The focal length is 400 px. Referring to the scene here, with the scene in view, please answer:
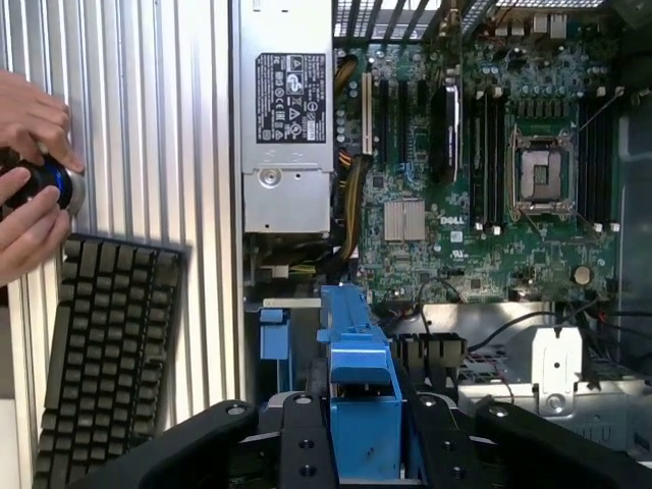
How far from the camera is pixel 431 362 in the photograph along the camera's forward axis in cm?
37.7

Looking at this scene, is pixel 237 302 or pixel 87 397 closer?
pixel 237 302

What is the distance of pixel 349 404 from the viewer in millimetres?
113

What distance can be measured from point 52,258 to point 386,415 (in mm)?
478

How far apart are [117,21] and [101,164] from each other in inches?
6.28

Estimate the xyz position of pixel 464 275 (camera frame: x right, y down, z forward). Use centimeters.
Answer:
(15.6, 3.0, 45.2)

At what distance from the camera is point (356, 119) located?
0.437m

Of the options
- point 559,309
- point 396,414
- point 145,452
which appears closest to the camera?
point 145,452

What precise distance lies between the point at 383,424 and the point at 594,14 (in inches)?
19.73

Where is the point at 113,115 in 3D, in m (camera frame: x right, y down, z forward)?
(-0.241, -0.152, 0.452)

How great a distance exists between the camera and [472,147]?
439 mm

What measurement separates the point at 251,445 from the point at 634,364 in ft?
1.621

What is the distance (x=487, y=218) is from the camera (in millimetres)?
432

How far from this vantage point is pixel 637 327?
16.90 inches

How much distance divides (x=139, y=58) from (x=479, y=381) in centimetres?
50.1

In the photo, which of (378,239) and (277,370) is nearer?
(277,370)

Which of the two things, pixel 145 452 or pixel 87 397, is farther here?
pixel 87 397

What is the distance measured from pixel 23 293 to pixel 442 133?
496 millimetres

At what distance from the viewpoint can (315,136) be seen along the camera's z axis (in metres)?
0.291

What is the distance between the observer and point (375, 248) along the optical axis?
1.467ft

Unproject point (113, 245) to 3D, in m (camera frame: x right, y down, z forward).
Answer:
(-0.228, -0.004, 0.429)

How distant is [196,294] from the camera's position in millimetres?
467

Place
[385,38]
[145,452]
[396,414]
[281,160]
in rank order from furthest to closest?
[385,38] → [281,160] → [396,414] → [145,452]
